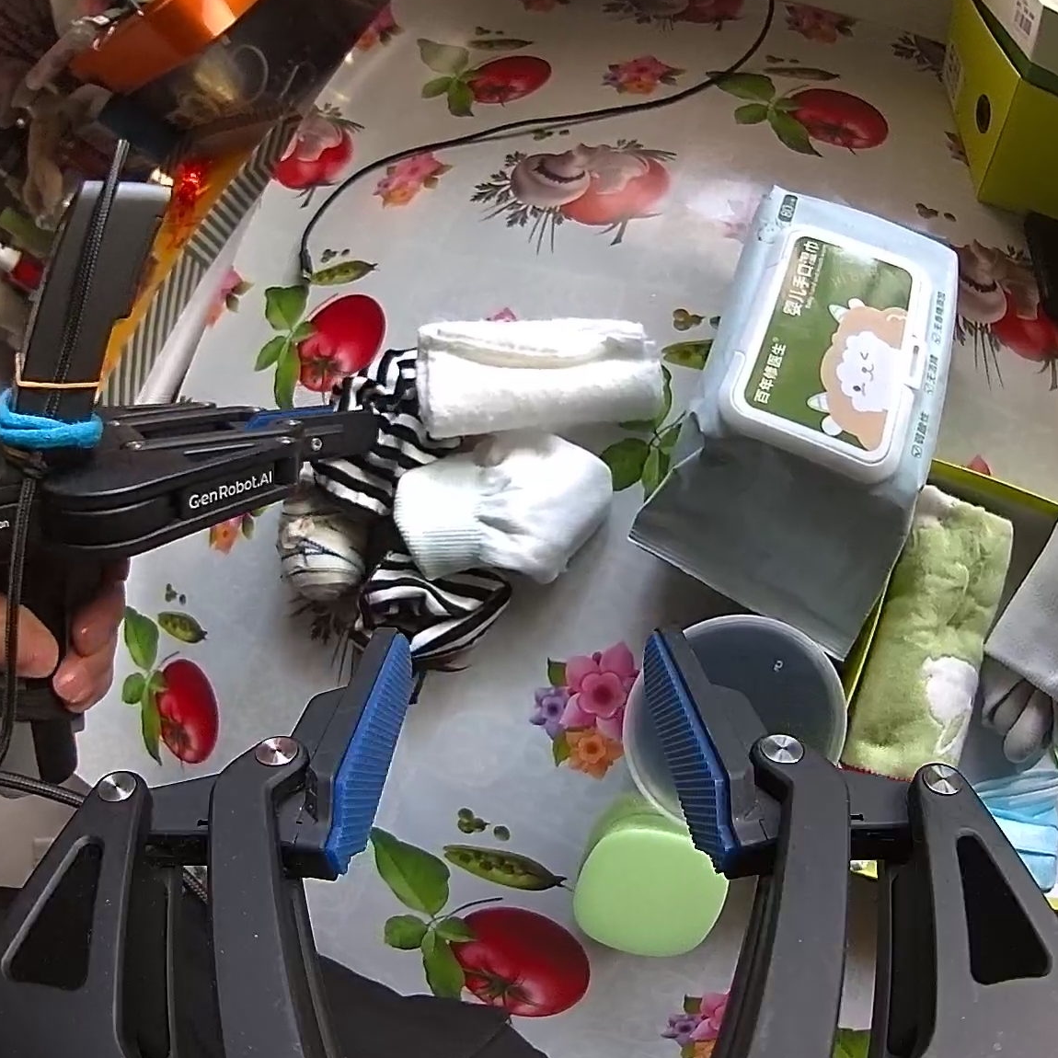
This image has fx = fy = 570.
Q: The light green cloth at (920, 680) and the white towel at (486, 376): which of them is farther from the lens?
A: white towel
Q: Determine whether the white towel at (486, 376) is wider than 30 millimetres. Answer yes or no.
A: Yes
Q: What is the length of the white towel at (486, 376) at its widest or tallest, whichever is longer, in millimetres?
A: 103
